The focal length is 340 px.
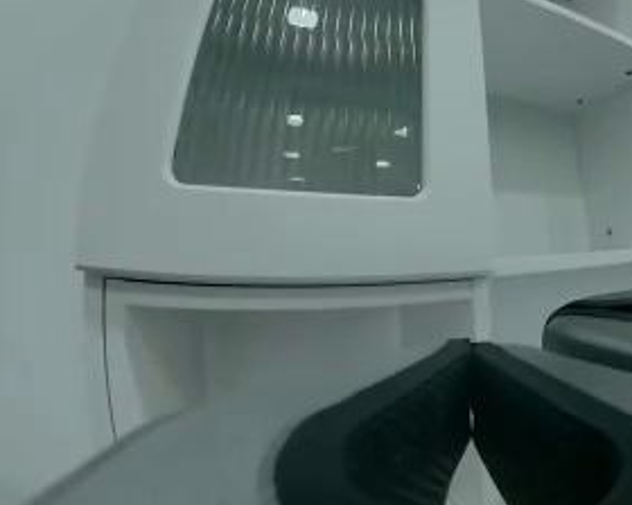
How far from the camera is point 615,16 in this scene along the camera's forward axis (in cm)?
36.2

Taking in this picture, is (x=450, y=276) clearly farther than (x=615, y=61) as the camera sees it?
No

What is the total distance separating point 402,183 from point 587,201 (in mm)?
520

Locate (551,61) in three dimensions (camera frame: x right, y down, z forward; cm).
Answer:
(33.8, -28.9, 37.3)

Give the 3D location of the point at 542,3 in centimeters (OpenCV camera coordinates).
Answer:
(24.9, -30.2, 27.4)

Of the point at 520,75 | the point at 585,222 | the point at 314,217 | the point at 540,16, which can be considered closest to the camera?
the point at 314,217

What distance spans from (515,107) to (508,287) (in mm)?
343

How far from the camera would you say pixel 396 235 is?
0.235 metres

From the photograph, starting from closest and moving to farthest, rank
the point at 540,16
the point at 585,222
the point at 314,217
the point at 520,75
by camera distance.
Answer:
the point at 314,217
the point at 540,16
the point at 520,75
the point at 585,222

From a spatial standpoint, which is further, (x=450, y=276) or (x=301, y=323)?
(x=301, y=323)

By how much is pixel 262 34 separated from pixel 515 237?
0.483 metres

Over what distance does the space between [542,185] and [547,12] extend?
327 millimetres

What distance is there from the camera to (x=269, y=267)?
234 mm

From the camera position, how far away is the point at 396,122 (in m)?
0.243

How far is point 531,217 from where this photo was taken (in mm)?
507

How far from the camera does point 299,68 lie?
246 mm

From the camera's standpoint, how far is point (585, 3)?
42.7cm

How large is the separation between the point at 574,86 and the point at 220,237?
0.593 m

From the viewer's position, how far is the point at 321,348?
48.6 cm

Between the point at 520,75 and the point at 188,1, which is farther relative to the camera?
the point at 520,75

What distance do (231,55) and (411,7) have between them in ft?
0.518

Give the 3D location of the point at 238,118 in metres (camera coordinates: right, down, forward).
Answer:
(-0.059, -0.091, 0.243)

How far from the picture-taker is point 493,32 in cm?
34.5
